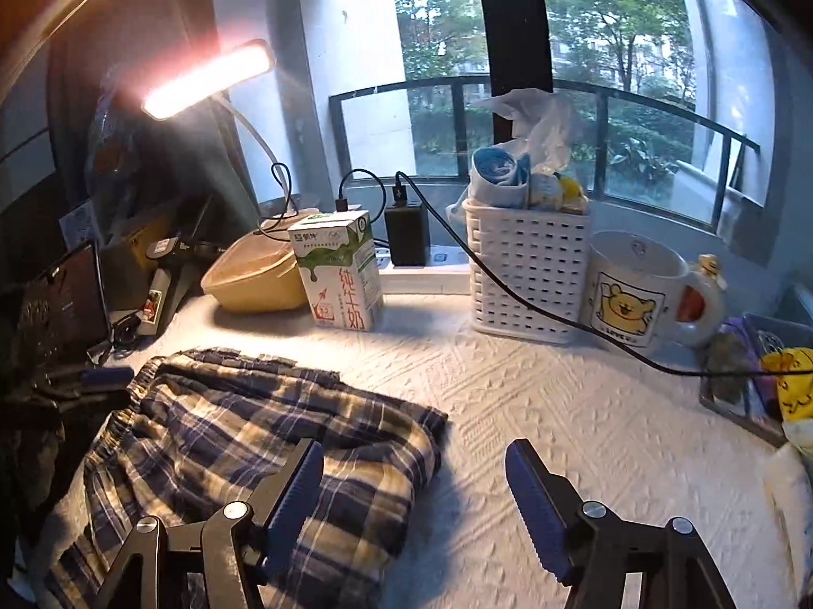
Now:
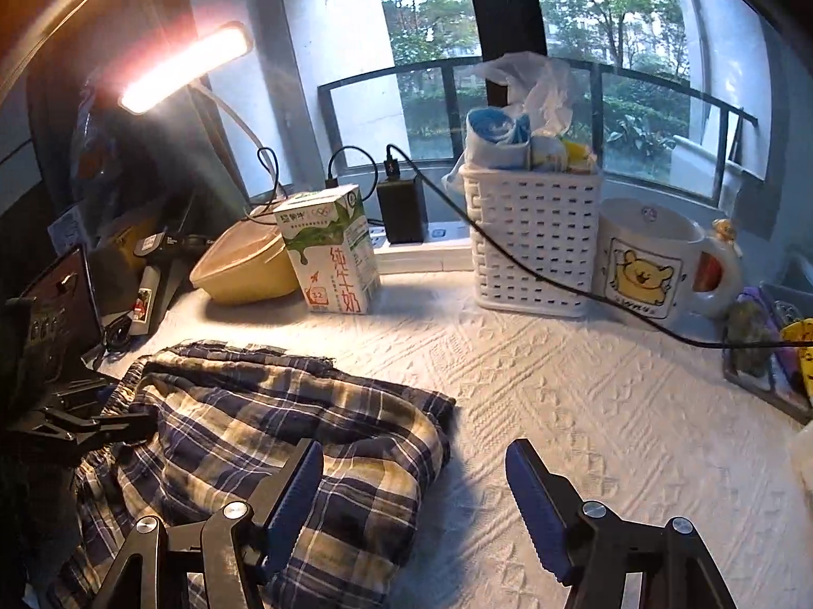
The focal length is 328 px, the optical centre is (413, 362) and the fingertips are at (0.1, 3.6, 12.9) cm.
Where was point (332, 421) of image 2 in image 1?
[337, 429]
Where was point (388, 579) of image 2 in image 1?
[383, 568]
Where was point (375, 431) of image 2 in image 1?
[376, 439]
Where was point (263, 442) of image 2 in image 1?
[274, 444]
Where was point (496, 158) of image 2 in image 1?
[497, 197]
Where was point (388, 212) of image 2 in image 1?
[394, 236]
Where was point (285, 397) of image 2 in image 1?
[295, 405]
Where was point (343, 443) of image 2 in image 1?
[346, 448]
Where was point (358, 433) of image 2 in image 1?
[360, 440]
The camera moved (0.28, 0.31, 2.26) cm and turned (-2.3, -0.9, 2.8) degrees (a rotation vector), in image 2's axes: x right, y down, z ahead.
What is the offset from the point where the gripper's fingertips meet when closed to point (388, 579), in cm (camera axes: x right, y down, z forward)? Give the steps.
Same point in image 1: (383, 568)
Lens distortion: significant, but it mostly cancels in the depth
With the camera's turn undone = (383, 568) rotated by (2.3, 0.9, -2.8) degrees = (398, 551)
Parallax in y = 551 - 579 = -28 px
Pixels from centre = 551 - 362 = 189 px
Depth = (focal length * move down - pixels from centre * move ahead) / parallax = (328 * 0.31 - 189 * 2.26) / (-28) = (101.68 - 427.14) / (-28) = -325.46 / (-28) = 11.6 cm
Right of the camera: about -1.0 cm
Down from the camera: about 9.2 cm
Offset = (right, down, depth) - fingertips = (-1.0, 9.2, 11.6) - (0.1, 3.6, 12.9) = (-1.1, 5.6, -1.3) cm
Is that point where the fingertips would close? no
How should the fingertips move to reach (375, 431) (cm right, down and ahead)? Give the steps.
Same point in image 1: (376, 439)
Lens distortion: small
With the camera's turn undone = (376, 439) rotated by (2.3, 0.9, -2.8) degrees = (385, 427)
Parallax in x = 385 - 375 = 10 px
Pixels from centre = 385 - 413 = -28 px
Depth = (focal length * move right - pixels from centre * move ahead) / parallax = (328 * 0.28 - (-28) * 2.26) / 10 = (91.84 - (-63.28)) / 10 = 155.12 / 10 = 15.5 cm
Right of the camera = (x - centre x) * depth / focal length = (375 - 413) * 15.5 / 328 = -1.8 cm
Down from the camera = (y - centre y) * depth / focal length = (431 - 362) * 15.5 / 328 = 3.3 cm
Offset = (right, down, depth) - fingertips = (-1.8, 3.3, 15.5) - (0.1, 3.6, 12.9) = (-1.9, -0.3, 2.6) cm
Is that point where the fingertips would close? no
